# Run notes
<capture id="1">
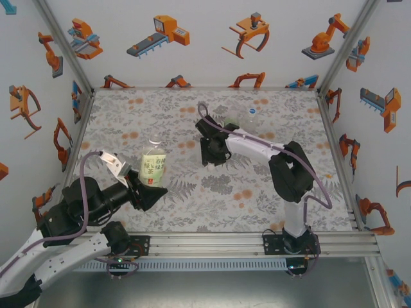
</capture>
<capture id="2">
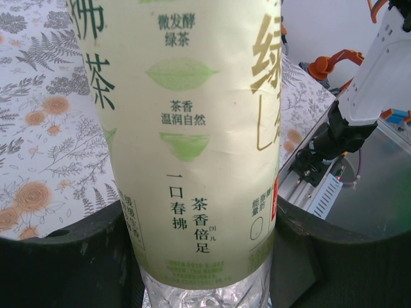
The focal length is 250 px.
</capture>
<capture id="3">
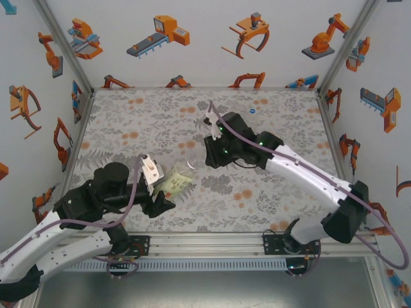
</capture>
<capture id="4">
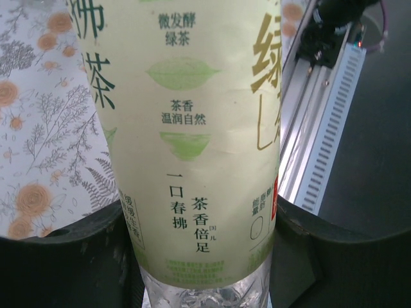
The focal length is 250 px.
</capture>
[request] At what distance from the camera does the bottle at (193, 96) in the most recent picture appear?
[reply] 2.3 inches.
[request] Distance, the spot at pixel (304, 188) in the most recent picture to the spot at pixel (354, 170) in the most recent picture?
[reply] 3.6 inches.
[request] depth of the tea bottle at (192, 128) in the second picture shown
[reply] 2.3 inches.
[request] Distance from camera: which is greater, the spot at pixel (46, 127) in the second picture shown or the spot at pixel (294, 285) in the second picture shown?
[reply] The spot at pixel (46, 127) in the second picture shown.
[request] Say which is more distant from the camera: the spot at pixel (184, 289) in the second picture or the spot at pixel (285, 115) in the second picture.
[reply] The spot at pixel (285, 115) in the second picture.
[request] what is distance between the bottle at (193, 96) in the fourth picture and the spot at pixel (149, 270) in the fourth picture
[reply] 2.5 inches.
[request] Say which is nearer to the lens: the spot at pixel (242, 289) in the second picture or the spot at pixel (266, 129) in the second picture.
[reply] The spot at pixel (266, 129) in the second picture.
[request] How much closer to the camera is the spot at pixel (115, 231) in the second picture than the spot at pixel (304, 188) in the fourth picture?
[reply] 12.1 inches.
